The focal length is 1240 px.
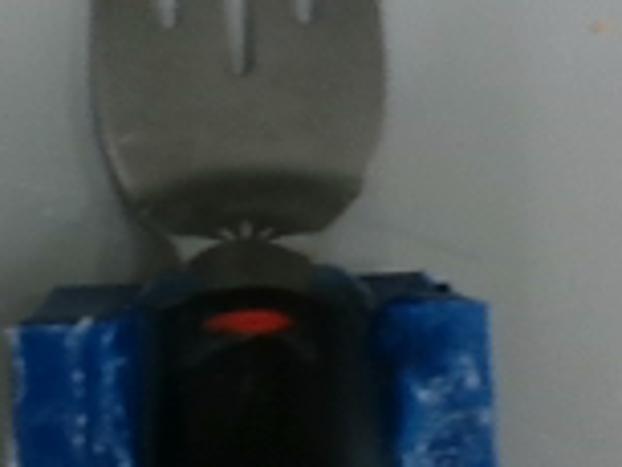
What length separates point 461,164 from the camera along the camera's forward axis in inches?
7.11

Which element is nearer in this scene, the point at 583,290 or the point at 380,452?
the point at 380,452

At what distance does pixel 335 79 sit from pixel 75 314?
0.07 m

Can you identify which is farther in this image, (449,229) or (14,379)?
(449,229)

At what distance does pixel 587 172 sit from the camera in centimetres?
18.1

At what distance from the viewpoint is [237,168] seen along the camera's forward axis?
0.560 ft

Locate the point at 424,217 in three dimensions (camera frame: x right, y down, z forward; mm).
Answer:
(16, -2, 179)

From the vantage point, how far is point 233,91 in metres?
0.18

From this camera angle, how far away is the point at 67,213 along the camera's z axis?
175 mm

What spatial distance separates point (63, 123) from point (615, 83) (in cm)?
8.1

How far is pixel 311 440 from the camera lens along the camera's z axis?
0.13m

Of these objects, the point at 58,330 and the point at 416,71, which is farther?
the point at 416,71

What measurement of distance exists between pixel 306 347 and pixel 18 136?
0.07 m

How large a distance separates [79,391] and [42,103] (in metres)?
0.07

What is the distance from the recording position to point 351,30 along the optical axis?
18.2 cm

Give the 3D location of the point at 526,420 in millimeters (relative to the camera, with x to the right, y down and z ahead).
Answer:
(29, 25, 173)

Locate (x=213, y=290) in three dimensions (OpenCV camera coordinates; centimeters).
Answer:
(-1.1, 0.6, 14.1)

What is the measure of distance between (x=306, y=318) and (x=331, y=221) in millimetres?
37

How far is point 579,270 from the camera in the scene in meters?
0.18

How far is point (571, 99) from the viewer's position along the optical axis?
0.18 metres

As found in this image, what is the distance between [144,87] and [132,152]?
0.40 inches
